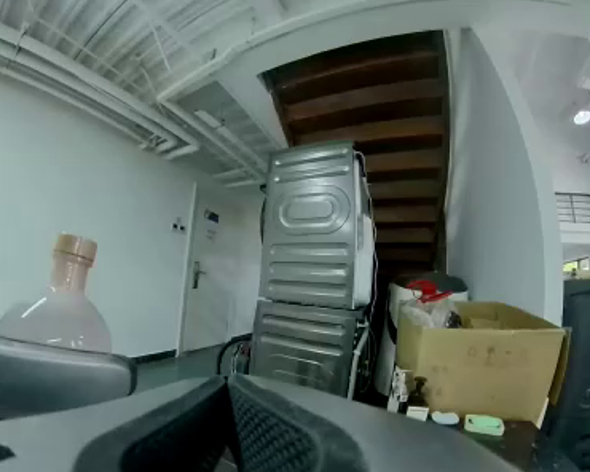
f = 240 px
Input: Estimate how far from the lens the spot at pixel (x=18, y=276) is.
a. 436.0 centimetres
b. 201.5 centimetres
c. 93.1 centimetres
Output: c
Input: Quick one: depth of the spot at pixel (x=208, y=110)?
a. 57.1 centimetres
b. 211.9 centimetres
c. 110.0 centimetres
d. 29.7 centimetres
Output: b
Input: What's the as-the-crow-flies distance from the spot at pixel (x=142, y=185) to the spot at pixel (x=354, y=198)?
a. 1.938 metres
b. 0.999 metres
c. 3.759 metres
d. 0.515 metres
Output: a
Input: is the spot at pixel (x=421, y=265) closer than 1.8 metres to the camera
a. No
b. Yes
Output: a
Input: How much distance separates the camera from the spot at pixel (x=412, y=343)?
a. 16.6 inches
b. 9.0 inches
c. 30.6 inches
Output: c
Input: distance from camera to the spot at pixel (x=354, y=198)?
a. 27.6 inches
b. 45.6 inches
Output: b
